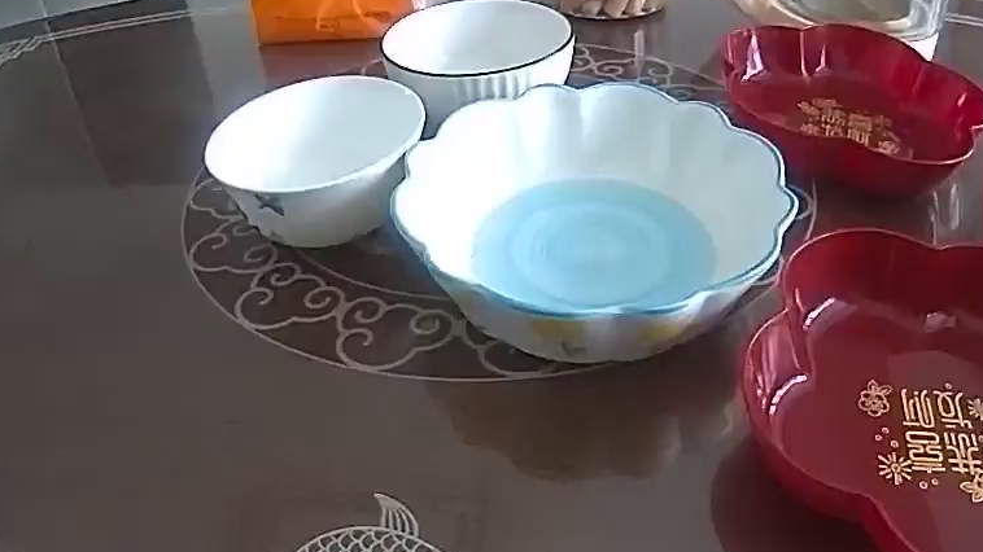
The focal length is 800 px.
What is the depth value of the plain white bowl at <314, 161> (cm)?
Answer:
41.0
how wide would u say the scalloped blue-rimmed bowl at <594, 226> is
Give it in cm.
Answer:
16.4
